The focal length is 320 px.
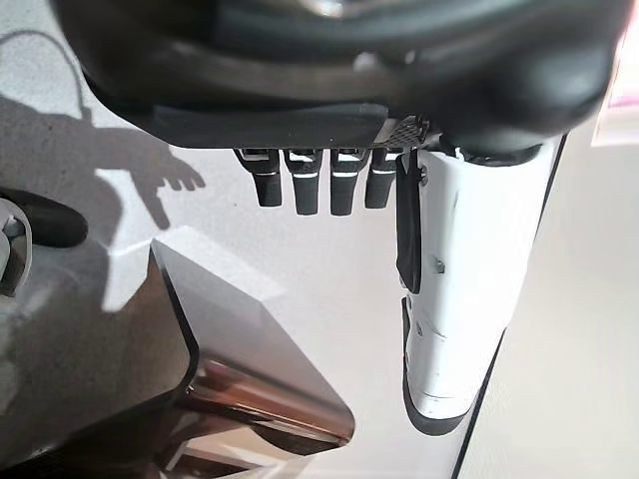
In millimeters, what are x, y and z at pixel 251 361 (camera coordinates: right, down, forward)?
(-84, 138, 350)

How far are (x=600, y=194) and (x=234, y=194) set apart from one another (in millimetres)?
1830

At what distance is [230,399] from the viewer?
11.80 inches

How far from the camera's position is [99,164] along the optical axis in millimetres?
514

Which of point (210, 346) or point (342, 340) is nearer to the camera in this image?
point (210, 346)

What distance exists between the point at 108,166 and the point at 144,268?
7.26 inches

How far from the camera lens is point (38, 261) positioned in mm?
481

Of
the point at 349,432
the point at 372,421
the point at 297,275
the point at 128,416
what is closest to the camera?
the point at 128,416

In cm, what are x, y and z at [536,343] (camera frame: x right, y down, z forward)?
(102.2, 53.5, 158.3)

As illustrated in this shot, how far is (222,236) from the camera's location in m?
0.67

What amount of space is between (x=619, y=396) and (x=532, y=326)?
42.1 centimetres

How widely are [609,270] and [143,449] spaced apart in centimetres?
182.5

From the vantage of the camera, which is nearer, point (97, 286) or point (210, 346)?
point (210, 346)

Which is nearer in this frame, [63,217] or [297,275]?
[63,217]

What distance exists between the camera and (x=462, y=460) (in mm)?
1660

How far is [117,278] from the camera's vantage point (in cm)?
55.4

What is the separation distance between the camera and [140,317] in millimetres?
589

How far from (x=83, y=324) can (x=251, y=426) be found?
14.85 inches

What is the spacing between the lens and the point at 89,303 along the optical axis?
53.3 centimetres

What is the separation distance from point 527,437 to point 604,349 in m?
0.53

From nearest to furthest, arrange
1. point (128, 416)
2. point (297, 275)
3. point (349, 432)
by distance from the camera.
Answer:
point (128, 416)
point (349, 432)
point (297, 275)

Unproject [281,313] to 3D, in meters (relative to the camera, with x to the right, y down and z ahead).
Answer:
(-0.120, 0.198, 0.807)

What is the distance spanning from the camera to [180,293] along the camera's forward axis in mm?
397
